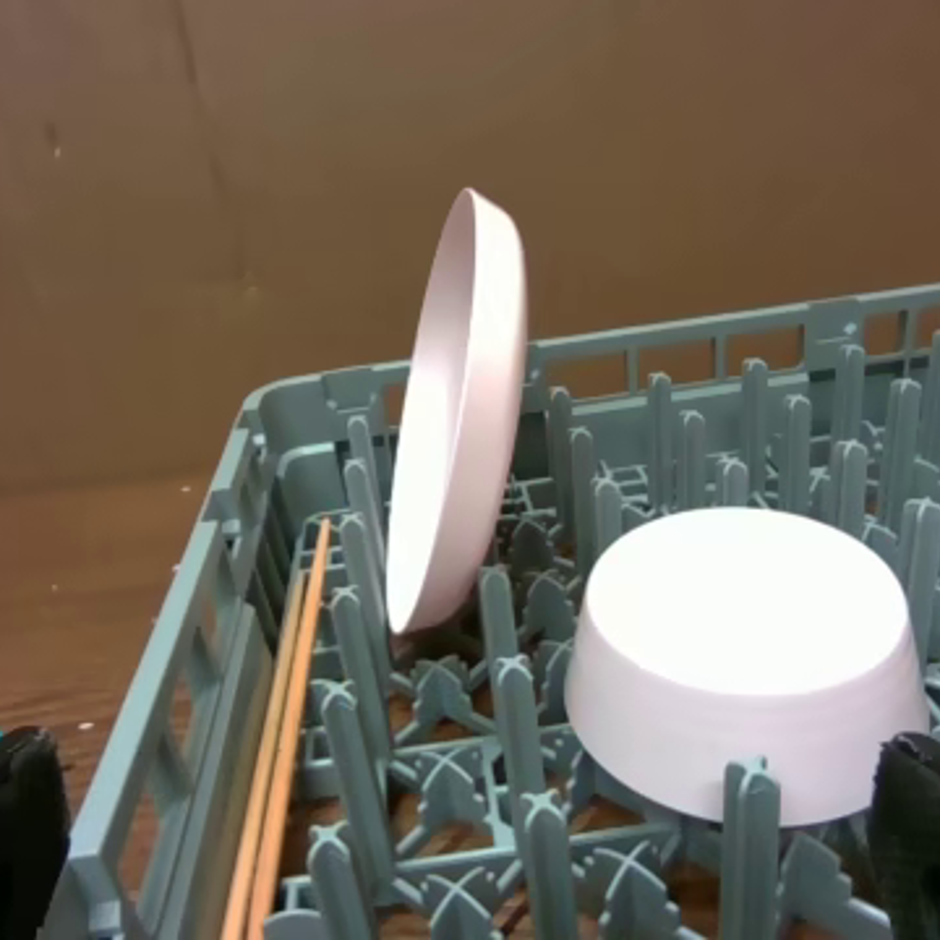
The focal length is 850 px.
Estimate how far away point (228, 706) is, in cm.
30.5
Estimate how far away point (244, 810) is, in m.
0.30
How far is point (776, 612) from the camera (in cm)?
25.9
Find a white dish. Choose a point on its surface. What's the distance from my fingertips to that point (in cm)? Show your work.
Where the fingertips would meet: at (463, 777), depth ≈ 9.5 cm
White dish: at (742, 661), depth ≈ 24.4 cm
Forward = object depth − fingertip depth = 24.4 − 9.5 = 14.9 cm
Right of the fingertips ≈ 8.0 cm
Down from the fingertips ≈ 2.2 cm
Straight-line distance = √(forward² + right² + down²) = √(14.9² + 8.0² + 2.2²) = 17.1 cm
